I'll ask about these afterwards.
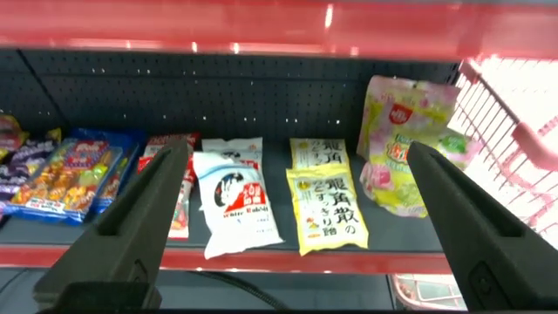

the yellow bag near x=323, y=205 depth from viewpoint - 51.8 cm
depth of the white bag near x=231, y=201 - 50.0 cm
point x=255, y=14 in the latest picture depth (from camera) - 21.1 cm
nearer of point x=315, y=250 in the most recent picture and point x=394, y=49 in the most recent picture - point x=394, y=49 in the most recent picture
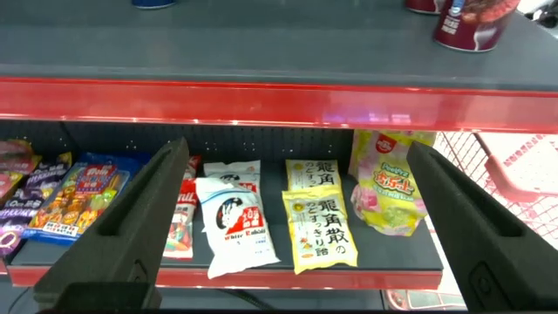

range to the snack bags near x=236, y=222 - 54.2 cm
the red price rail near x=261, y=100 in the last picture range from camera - 25.6 cm
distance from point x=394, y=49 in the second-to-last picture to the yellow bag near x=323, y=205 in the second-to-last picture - 34.1 cm
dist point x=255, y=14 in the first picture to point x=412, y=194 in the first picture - 41.1 cm
